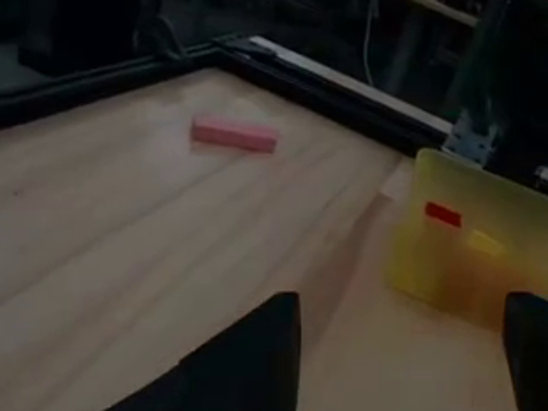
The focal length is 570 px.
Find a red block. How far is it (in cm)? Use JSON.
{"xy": [222, 131], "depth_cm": 50.5}
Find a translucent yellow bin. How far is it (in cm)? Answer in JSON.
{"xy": [450, 267], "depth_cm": 39.6}
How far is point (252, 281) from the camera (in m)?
0.365
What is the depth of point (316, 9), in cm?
342.1
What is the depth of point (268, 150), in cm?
52.5
